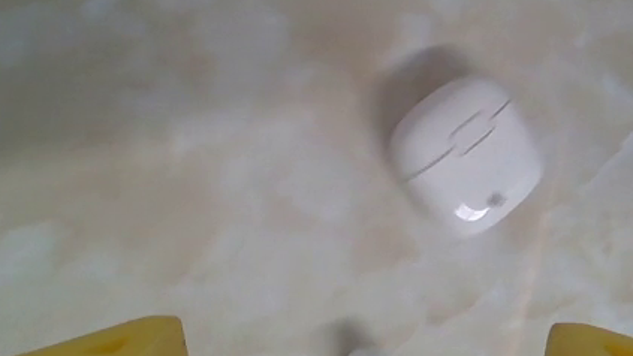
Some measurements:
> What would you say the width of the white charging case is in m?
My estimate is 0.043 m.
